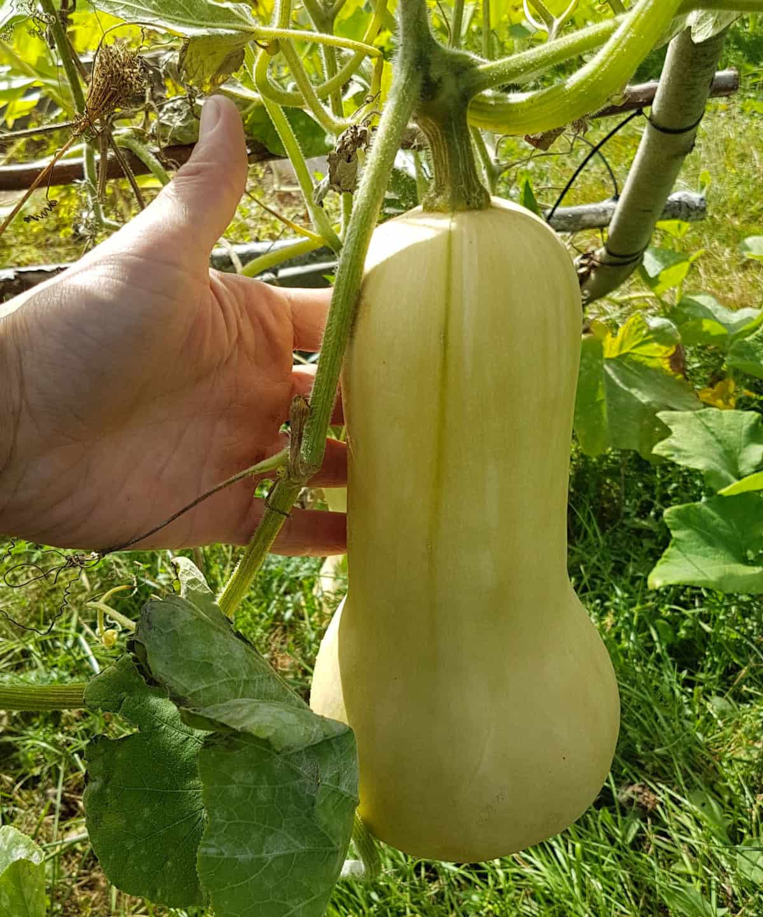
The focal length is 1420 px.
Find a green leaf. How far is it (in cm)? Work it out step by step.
Pixel: (145, 792)
Edge pixels: (124, 655), (163, 903)
Apparent span = √((163 − 124)² + (903 − 655)²) = 251 px
True span ≈ 8.9 cm
Distance from the camera = focal length × true span / apparent span = 1420 × 8.9 / 251 = 50.4 cm
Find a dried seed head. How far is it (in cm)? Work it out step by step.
Pixel: (114, 80)
Edge pixels: (91, 124), (130, 49)
Apparent span = √((130 − 91)² + (124 − 49)²) = 85 px
True span ≈ 3.5 cm
Distance from the camera = focal length × true span / apparent span = 1420 × 3.5 / 85 = 58.5 cm
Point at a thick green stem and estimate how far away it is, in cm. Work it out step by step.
Pixel: (450, 134)
Edge pixels: (439, 46), (456, 209)
Apparent span = √((456 − 439)² + (209 − 46)²) = 164 px
True span ≈ 5.7 cm
Distance from the camera = focal length × true span / apparent span = 1420 × 5.7 / 164 = 49.4 cm
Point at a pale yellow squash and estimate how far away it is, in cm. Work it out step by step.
Pixel: (467, 543)
Edge pixels: (462, 213), (472, 859)
Apparent span = √((472 − 462)² + (859 − 213)²) = 646 px
True span ≈ 23.6 cm
Distance from the camera = focal length × true span / apparent span = 1420 × 23.6 / 646 = 51.9 cm
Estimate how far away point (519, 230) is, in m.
0.503
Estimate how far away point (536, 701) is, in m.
0.531
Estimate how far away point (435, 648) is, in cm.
52.8
